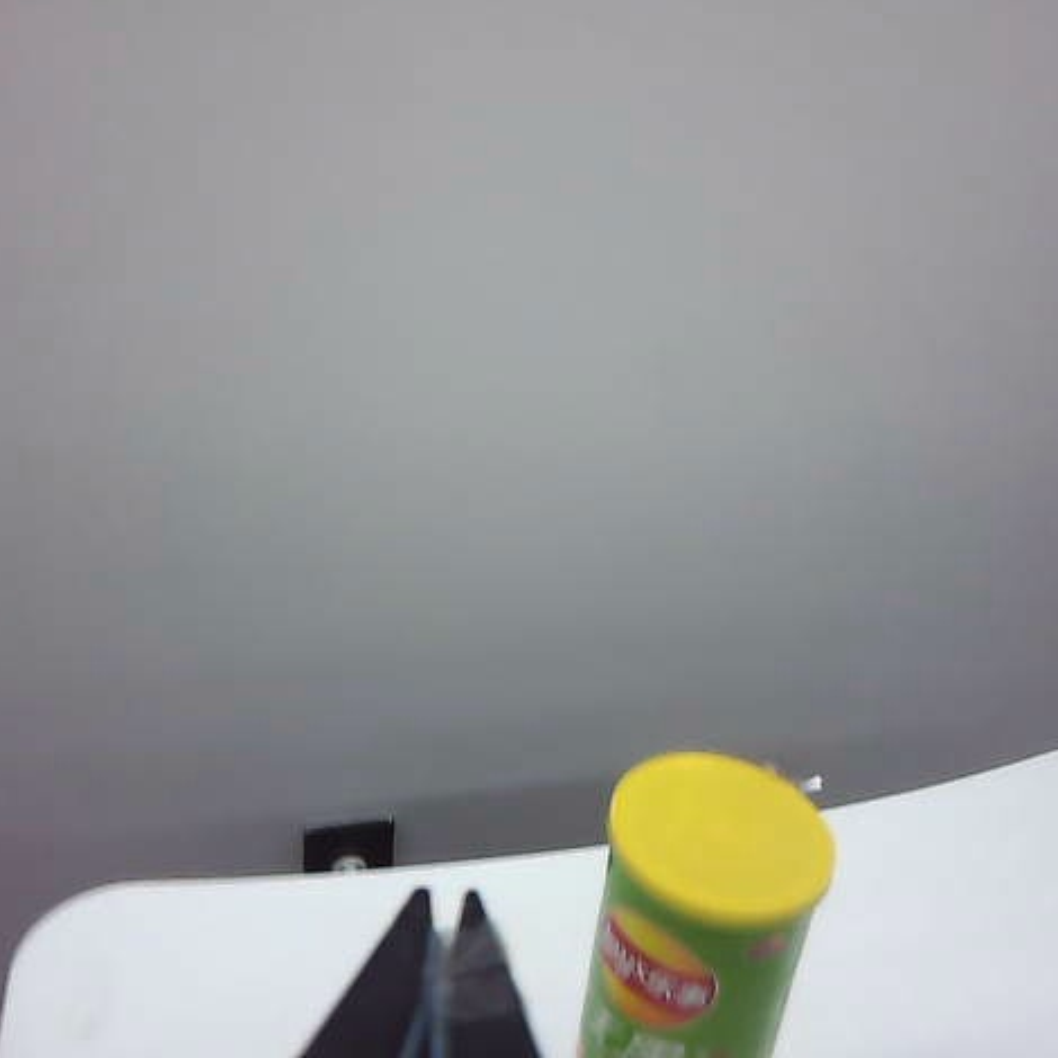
To get to the wall socket, must the yellow lid move right or left in the picture? left
Is the width of the yellow lid larger than 0.04 m? Return a boolean. True
Does the wall socket have to move farther from or closer to the camera to get to the yellow lid? closer
